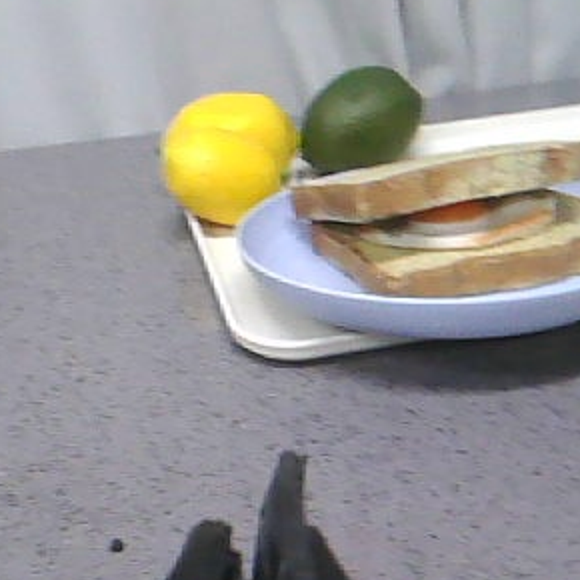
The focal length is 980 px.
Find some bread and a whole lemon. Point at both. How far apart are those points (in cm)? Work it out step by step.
Bread: at (399, 187), depth ≈ 45.7 cm
Whole lemon: at (217, 171), depth ≈ 57.9 cm
Offset across the image ≈ 9.6 cm
Depth offset = 57.9 − 45.7 = 12.2 cm
Total distance = √(offset across the image² + depth offset²) = √(9.6² + 12.2²) = 15.5 cm
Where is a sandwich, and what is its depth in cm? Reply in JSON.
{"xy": [457, 225], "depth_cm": 48.5}
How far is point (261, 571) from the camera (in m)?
0.12
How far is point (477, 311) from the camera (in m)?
0.42
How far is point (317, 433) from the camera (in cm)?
43.4
